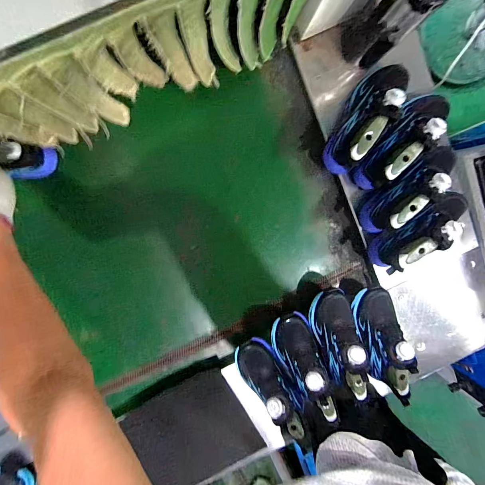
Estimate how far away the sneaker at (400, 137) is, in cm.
50.9
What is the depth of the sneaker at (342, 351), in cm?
54.7
